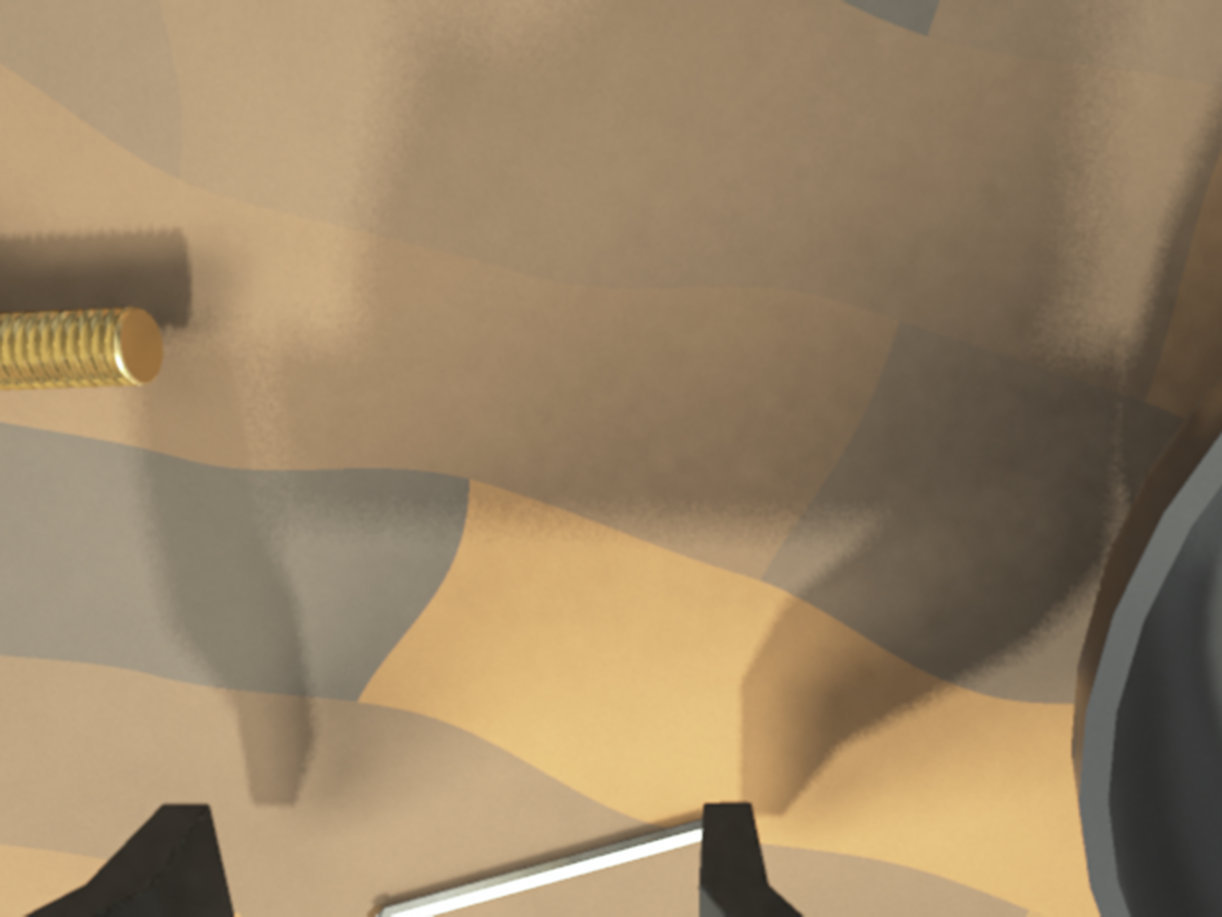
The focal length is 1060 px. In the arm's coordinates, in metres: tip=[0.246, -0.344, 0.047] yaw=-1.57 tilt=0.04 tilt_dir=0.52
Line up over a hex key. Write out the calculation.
Hex key: at (543, 872)
Spot straight below the gripper: (488, 807)
Gap right in the image ≈ 0.008 m
Gap up in the image ≈ -0.010 m
Image right, in the arm's axes = (cos(yaw), sin(yaw)) = (cos(-1.57), sin(-1.57)) = (0.001, -1.000)
Image up, in the arm's axes = (-sin(yaw), cos(yaw)) = (1.000, 0.001)
Move = gap right × image right + gap up × image up = 0.008 × (0.001, -1.000) + (-0.010) × (1.000, 0.001) = (-0.010, -0.008) m
New position = tip + move = (0.246, -0.344) + (-0.010, -0.008) = (0.236, -0.352) m
Length of the move = √((-0.010)² + (-0.008)²) = 0.013 m
Lined up already (within 0.02 m)? 0.013 < 0.02, so yes
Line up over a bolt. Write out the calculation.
Bolt: at (41, 350)
Spot straight below the gripper: (488, 807)
Gap right in the image ≈ -0.046 m
Gap up in the image ≈ 0.075 m
Image right, in the arm's axes = (cos(yaw), sin(yaw)) = (cos(-1.57), sin(-1.57)) = (0.001, -1.000)
Image up, in the arm's axes = (-sin(yaw), cos(yaw)) = (1.000, 0.001)
Move = gap right × image right + gap up × image up = -0.046 × (0.001, -1.000) + 0.075 × (1.000, 0.001) = (0.075, 0.046) m
New position = tip + move = (0.246, -0.344) + (0.075, 0.046) = (0.321, -0.298) m
Length of the move = √(0.075² + 0.046²) = 0.088 m
Lined up already (within 0.02 m)? 0.088 ≥ 0.02, so no
